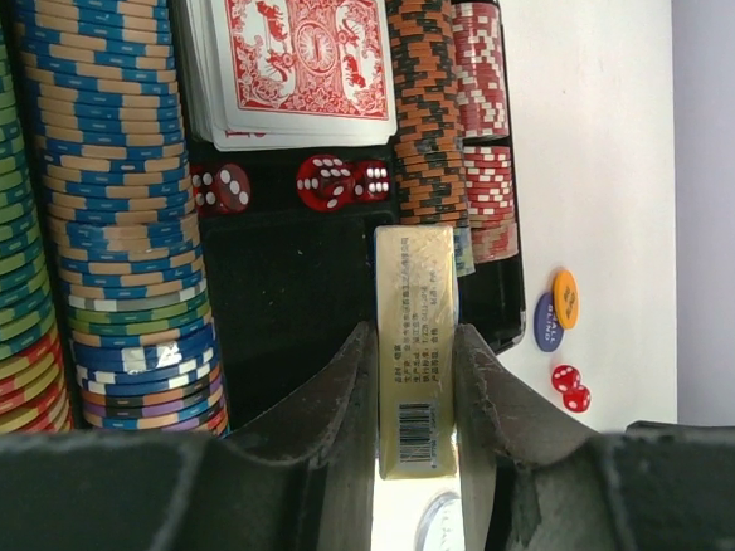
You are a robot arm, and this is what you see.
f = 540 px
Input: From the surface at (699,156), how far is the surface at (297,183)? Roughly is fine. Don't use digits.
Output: Twenty-seven inches.
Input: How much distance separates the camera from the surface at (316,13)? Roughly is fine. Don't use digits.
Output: Nine inches.
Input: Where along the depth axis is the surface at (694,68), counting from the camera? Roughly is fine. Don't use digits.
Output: Twenty-seven inches.
